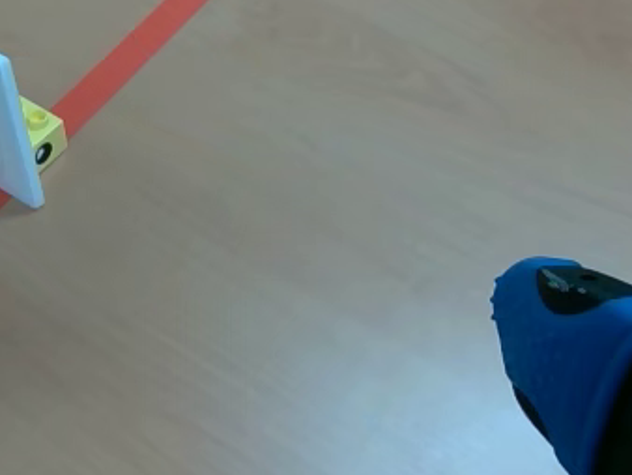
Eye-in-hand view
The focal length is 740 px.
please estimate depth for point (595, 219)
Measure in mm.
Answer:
It's 390 millimetres away.
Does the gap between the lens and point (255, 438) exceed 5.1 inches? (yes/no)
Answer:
yes
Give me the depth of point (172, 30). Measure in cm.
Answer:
The camera is 41 centimetres from point (172, 30).
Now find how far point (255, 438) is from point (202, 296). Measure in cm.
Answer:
They're about 7 centimetres apart.
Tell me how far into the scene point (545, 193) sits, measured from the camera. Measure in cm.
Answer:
The camera is 39 centimetres from point (545, 193).
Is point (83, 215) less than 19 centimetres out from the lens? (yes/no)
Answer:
no
